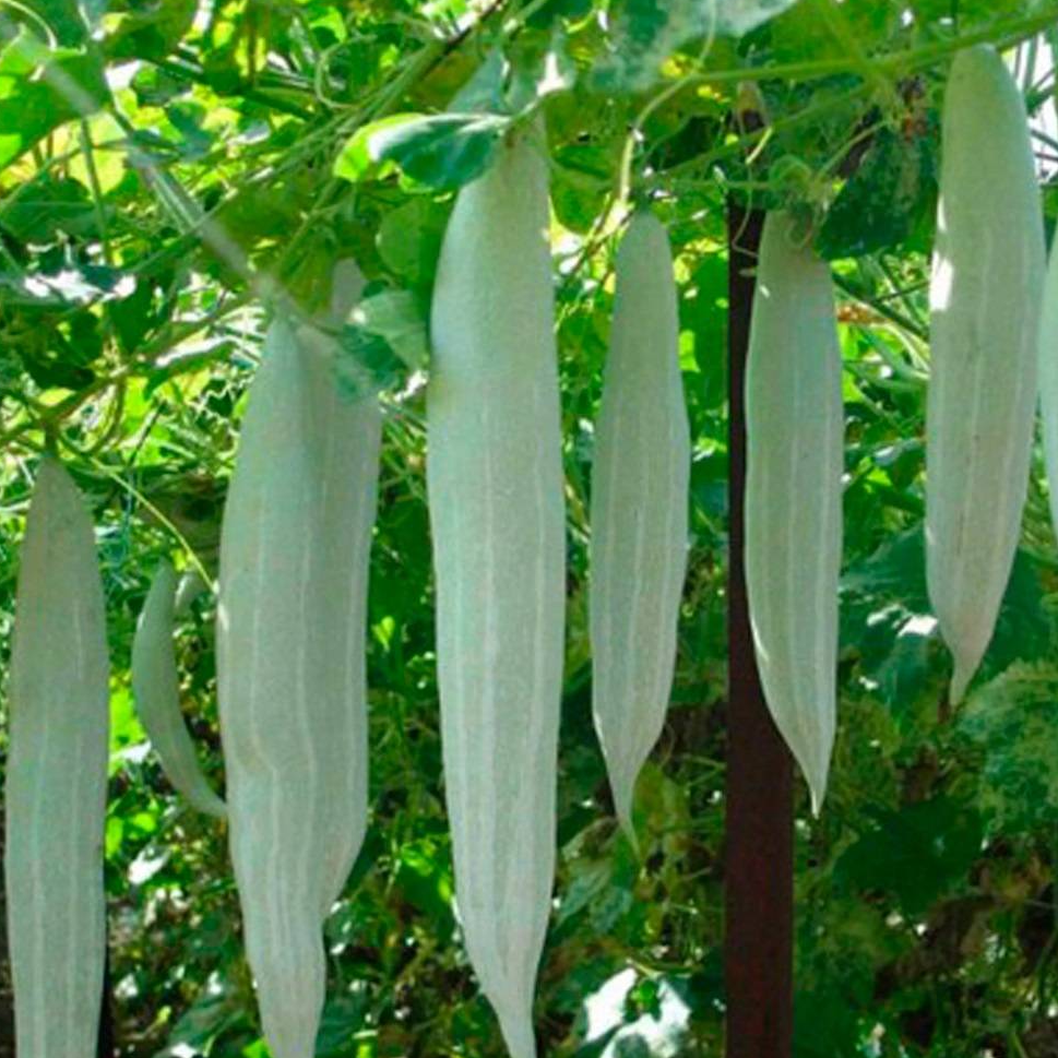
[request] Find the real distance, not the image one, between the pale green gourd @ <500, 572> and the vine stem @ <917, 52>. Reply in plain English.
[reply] Estimated: 36 centimeters.
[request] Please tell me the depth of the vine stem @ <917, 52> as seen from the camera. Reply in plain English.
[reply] The vine stem @ <917, 52> sits about 173 centimeters away.
